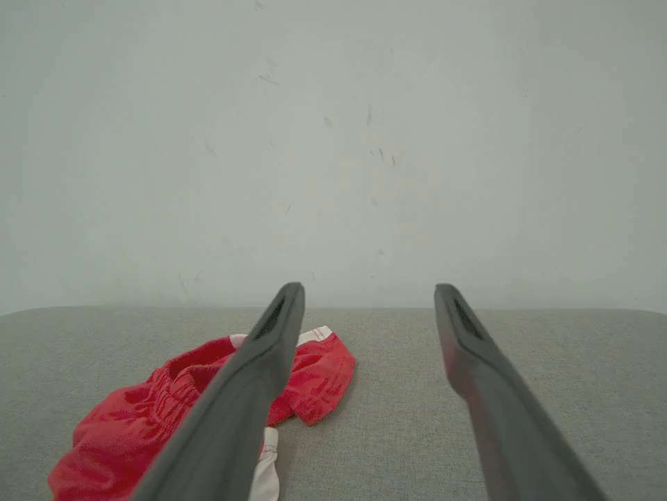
**Question:** Is the spot at pixel (x=62, y=342) more remote from the camera than the garment at (x=158, y=410)?
A. Yes B. No
**Answer:** A

**Question:** Straight-line distance, the garment at (x=158, y=410) to the spot at pixel (x=188, y=99)?
A. 24.8 centimetres B. 45.7 centimetres C. 13.5 centimetres D. 7.3 centimetres
**Answer:** B

**Question:** Can you tell how far the spot at pixel (x=73, y=403) is from the camera?
A. 34.6 centimetres B. 23.2 centimetres C. 10.5 centimetres D. 15.6 centimetres
**Answer:** A

**Question:** Tell me which of the spot at pixel (x=188, y=99) and the spot at pixel (x=562, y=95) is more distant from the lens.
A. the spot at pixel (x=562, y=95) B. the spot at pixel (x=188, y=99)
**Answer:** B

**Question:** For this image, is the camera closer to the spot at pixel (x=135, y=236) or not, when compared with the spot at pixel (x=278, y=45)?
A. No B. Yes
**Answer:** A

**Question:** Guess how far the spot at pixel (x=383, y=46) is from the lens.
A. 112.8 centimetres B. 46.1 centimetres C. 72.1 centimetres D. 176.5 centimetres
**Answer:** B

